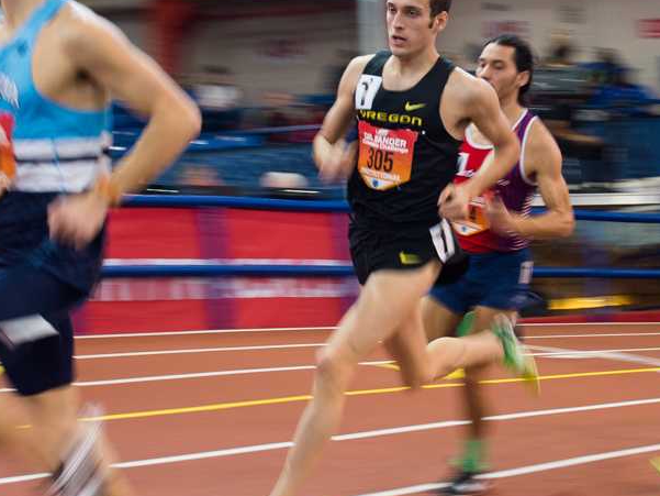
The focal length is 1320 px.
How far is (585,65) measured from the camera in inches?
795

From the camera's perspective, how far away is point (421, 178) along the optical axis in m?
5.02

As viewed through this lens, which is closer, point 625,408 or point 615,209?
point 625,408

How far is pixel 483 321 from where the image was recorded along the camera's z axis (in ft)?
19.9

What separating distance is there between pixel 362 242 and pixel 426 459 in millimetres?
2170

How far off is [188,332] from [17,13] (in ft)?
26.3

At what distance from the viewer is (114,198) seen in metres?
3.72

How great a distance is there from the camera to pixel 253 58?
2596 cm

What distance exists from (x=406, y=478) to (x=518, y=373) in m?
0.86

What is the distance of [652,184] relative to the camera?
57.9 feet

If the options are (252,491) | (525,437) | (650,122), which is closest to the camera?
(252,491)

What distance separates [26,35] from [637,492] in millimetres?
3782

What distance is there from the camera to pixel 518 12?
2544cm

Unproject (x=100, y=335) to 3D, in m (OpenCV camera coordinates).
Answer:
(-1.94, 0.74, 11.24)

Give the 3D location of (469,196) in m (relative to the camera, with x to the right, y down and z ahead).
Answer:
(0.51, -0.19, 4.85)

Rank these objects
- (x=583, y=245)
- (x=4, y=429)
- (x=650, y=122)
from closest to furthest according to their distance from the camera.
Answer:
1. (x=4, y=429)
2. (x=583, y=245)
3. (x=650, y=122)

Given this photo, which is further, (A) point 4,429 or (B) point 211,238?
(B) point 211,238

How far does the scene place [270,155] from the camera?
17339 mm

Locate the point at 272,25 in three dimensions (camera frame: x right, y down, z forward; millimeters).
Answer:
(-1112, -4323, 25825)

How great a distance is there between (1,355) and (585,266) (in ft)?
37.2

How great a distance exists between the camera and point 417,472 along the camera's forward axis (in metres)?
6.64

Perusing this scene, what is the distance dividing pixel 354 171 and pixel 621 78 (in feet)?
53.6

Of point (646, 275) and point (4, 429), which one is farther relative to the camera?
point (646, 275)
